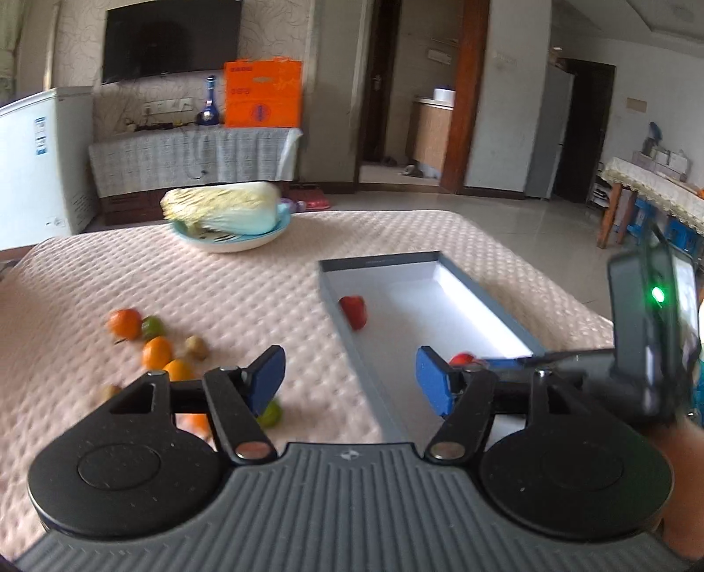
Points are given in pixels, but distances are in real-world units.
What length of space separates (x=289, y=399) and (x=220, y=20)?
6.972 ft

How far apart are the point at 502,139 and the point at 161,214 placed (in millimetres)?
2738

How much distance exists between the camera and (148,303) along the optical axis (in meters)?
0.341

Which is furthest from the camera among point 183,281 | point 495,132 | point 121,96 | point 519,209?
point 519,209

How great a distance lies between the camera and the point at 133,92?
1499 millimetres

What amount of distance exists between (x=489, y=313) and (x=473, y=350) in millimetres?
49

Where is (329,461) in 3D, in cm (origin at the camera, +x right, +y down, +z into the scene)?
(-0.4, 3.5, 5.4)

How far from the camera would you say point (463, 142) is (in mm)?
2465

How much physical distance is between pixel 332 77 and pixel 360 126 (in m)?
0.405

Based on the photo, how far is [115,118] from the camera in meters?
1.534

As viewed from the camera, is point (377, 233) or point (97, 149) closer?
point (377, 233)

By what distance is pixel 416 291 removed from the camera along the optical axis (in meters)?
0.415

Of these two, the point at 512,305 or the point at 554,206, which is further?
the point at 554,206

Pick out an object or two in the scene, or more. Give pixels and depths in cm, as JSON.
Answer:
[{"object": "small brownish fruit", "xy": [196, 346], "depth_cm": 27.6}, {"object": "pink quilted cover", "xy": [264, 286], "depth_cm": 40.2}, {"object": "green fruit", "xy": [152, 327], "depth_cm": 28.3}]

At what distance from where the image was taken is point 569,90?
2451mm

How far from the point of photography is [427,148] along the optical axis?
10.350 ft

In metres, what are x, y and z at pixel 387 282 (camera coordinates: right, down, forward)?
(0.047, 0.009, 0.422)

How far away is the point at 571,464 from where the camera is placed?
0.154ft
